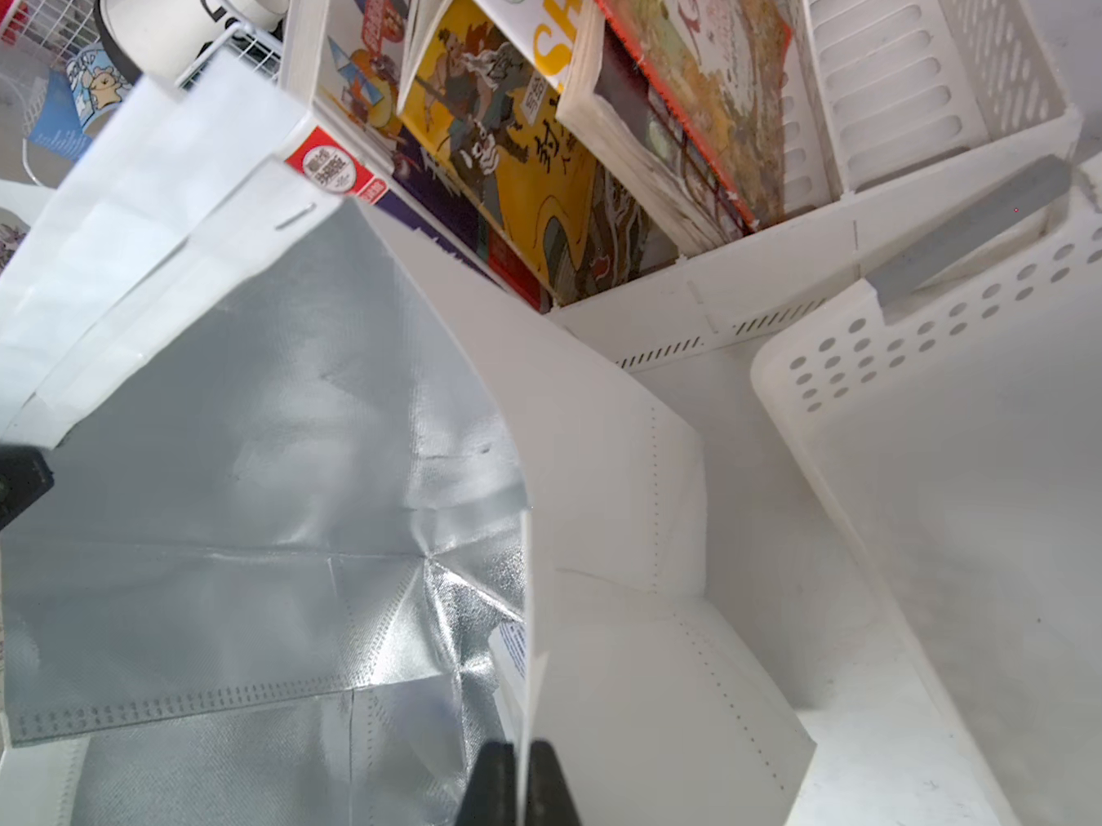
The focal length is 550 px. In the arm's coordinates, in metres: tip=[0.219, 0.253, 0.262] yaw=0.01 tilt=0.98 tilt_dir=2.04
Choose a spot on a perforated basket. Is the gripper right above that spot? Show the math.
Perforated basket: pixel (1031, 421)
Where the gripper would land: (776, 719)
Gap right in the image ≈ 0.135 m
Gap up in the image ≈ 0.128 m
Image right, in the arm's axes = (cos(yaw), sin(yaw)) = (cos(0.01), sin(0.01)) = (1.000, 0.010)
Image up, in the arm's axes = (-sin(yaw), cos(yaw)) = (-0.010, 1.000)
Move = gap right × image right + gap up × image up = 0.135 × (1.000, 0.010) + 0.128 × (-0.010, 1.000) = (0.134, 0.129) m
Target = tip + move = (0.219, 0.253) + (0.134, 0.129) = (0.353, 0.382) m
Distance to move = √(0.134² + 0.129²) = 0.186 m
Lined up (within 0.02 m)? 0.186 ≥ 0.02, so no
